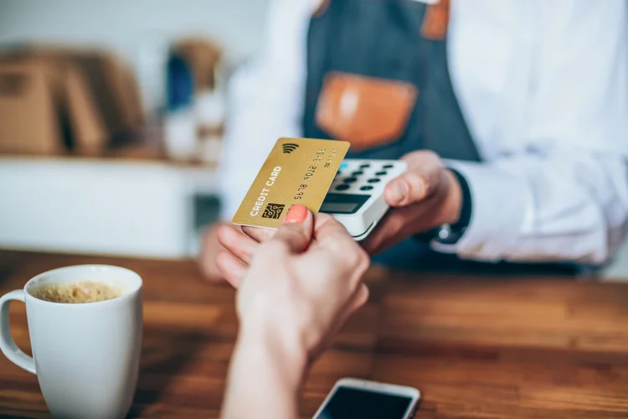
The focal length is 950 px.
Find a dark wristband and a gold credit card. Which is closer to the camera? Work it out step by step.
Dark wristband: at (455, 227), depth: about 93.2 cm
Gold credit card: at (291, 180), depth: about 69.3 cm
Depths: 69.3 < 93.2
Closer to the camera: gold credit card
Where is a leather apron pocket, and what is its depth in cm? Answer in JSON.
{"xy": [364, 109], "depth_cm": 115.1}
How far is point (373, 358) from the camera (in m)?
0.782
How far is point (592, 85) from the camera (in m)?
1.012
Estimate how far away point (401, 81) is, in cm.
115.4
